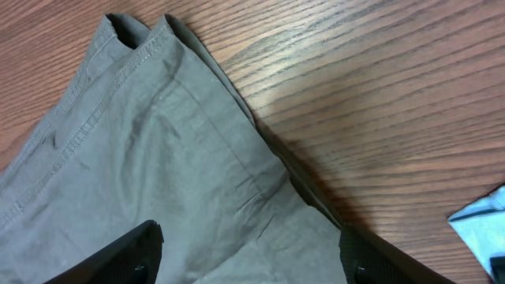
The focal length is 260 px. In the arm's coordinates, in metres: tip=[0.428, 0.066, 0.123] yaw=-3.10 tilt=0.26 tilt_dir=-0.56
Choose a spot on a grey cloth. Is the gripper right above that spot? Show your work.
Grey cloth: at (146, 149)
Going straight down, the gripper lands at: (284, 140)
Offset right in the picture ≈ -0.134 m
Offset up in the picture ≈ -0.018 m
Picture right, in the arm's axes = (cos(yaw), sin(yaw)) = (cos(-3.10), sin(-3.10)) = (-0.999, -0.042)
Picture up, in the arm's axes = (-sin(yaw), cos(yaw)) = (0.042, -0.999)
Move = offset right × picture right + offset up × picture up = -0.134 × (-0.999, -0.042) + (-0.018) × (0.042, -0.999) = (0.133, 0.024) m
Target = tip + move = (0.428, 0.066) + (0.133, 0.024) = (0.561, 0.090) m
Distance to move = √(0.133² + 0.024²) = 0.135 m
Lined up (within 0.02 m)? 0.135 ≥ 0.02, so no
